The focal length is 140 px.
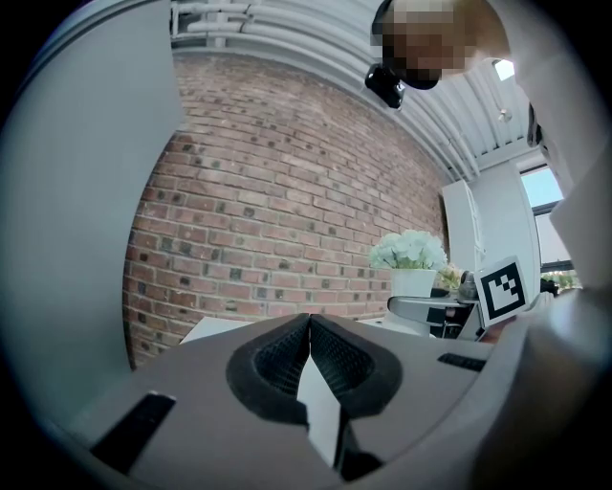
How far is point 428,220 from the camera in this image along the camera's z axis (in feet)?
3.370

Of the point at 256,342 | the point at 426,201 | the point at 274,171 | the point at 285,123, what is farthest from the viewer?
the point at 426,201

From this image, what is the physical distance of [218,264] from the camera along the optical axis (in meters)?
0.455

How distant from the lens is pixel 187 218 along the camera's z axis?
428 mm

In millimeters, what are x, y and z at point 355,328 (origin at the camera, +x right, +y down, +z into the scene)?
(30, 54, 82)

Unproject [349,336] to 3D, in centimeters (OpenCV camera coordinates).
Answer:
(2.4, 5.3, 7.2)

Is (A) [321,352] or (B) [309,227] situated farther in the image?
(B) [309,227]

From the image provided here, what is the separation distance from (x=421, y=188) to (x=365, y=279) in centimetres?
105.9

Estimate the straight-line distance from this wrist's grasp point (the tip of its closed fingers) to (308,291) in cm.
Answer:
47.6

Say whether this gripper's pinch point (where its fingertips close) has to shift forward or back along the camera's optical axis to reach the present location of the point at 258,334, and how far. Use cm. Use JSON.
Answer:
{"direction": "back", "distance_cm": 3.7}

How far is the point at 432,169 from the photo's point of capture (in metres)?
1.273

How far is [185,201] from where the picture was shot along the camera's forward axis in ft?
1.398

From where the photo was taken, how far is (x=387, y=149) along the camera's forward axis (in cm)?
92.1

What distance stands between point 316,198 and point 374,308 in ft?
2.072

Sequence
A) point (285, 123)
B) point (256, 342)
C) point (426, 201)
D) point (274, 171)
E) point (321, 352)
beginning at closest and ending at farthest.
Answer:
point (256, 342) < point (321, 352) < point (274, 171) < point (285, 123) < point (426, 201)

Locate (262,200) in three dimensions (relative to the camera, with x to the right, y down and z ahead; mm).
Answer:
(-176, -169, 538)

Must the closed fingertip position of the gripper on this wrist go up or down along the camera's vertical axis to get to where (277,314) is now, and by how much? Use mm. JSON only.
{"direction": "down", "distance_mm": 216}

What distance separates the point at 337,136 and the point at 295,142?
0.290m

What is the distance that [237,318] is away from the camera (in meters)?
0.455

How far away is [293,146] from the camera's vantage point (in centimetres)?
61.4

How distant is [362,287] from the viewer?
26.36 inches

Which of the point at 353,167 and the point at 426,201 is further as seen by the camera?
the point at 426,201

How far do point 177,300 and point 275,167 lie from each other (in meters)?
0.640

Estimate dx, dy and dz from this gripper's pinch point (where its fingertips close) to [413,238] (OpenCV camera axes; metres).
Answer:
(0.146, -0.060, 0.073)

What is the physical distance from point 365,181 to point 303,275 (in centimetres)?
63.2

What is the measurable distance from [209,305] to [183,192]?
0.426 m
